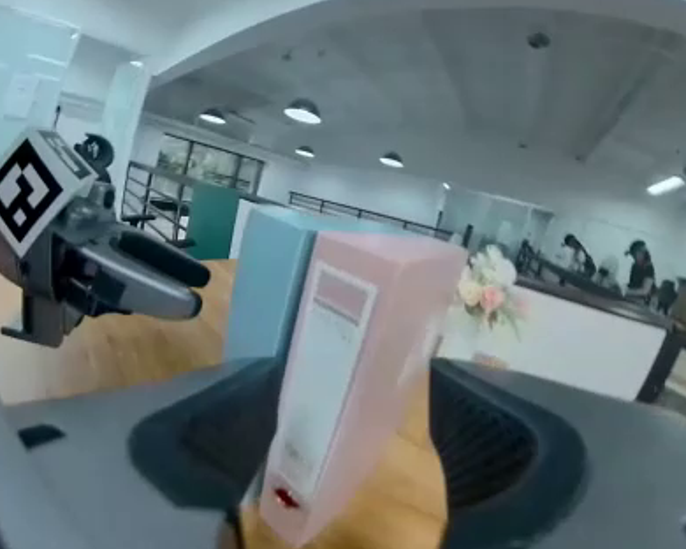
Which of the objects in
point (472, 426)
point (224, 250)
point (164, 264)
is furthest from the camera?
point (224, 250)

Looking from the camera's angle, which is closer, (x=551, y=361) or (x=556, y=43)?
(x=551, y=361)

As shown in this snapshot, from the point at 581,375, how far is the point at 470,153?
6104 millimetres

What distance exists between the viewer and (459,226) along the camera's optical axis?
234.32 inches

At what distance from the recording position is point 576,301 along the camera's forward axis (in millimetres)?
595

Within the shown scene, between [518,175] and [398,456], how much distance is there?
6302 millimetres

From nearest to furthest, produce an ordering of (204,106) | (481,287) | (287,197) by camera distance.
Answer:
(481,287), (204,106), (287,197)

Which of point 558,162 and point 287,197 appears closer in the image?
point 558,162

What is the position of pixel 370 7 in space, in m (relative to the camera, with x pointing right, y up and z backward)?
(0.133, 1.358, -0.943)

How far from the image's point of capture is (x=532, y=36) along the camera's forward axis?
4.357 ft

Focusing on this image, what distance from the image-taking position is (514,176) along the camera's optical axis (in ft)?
16.051

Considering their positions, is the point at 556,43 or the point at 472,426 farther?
the point at 556,43

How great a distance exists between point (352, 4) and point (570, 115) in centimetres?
429.2

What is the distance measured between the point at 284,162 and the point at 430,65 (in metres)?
5.213

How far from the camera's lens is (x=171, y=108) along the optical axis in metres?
4.636

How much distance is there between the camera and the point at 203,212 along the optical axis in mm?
1553

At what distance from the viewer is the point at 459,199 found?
5.821 meters

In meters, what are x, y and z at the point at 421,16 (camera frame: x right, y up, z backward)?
(0.926, 3.002, -2.151)

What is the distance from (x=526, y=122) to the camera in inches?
145.74

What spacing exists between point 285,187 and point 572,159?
24.889 ft

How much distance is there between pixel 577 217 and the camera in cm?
427.6

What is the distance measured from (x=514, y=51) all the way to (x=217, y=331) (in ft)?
13.341

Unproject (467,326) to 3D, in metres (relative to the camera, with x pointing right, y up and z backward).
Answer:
(0.258, -0.115, -0.531)
